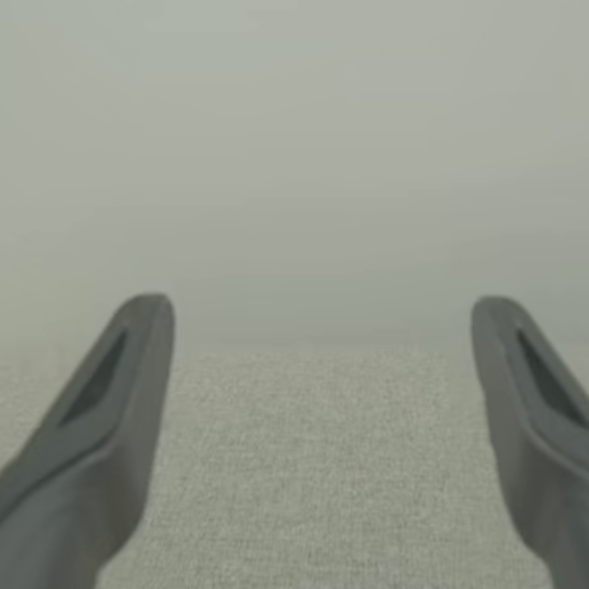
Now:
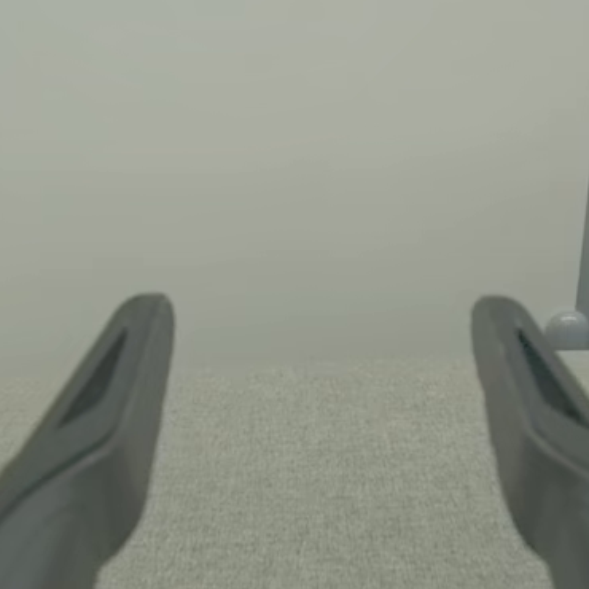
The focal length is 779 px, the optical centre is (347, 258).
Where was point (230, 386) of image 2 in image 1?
[365, 358]
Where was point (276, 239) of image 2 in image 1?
[389, 237]
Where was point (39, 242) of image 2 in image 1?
[175, 233]
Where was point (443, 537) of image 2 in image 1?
hidden
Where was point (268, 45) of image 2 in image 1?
[392, 57]
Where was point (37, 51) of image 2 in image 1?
[184, 61]
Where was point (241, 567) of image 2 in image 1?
[393, 498]
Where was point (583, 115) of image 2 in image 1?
out of view
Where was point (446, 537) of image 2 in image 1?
hidden
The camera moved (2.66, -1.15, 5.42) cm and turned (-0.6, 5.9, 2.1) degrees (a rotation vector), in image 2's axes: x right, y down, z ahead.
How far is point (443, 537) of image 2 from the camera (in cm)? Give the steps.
Same point in image 1: hidden, so can't triangulate
Depth by eye ≈ 28.1 cm
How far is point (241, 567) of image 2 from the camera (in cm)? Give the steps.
Same point in image 1: (393, 498)
Lens distortion: small
Corrected for the turn = (393, 498) rotated by (0.6, -5.9, -2.1) degrees = (321, 488)
Disparity in x = 321 - 241 = 80 px
Pixels from centre = 321 - 347 = -26 px
Depth = (focal length * move right - pixels from centre * move ahead) / disparity = (779 * 2.66 - (-26) * 5.42) / 80 = (2072.14 - (-140.92)) / 80 = 2213.06 / 80 = 27.7 cm
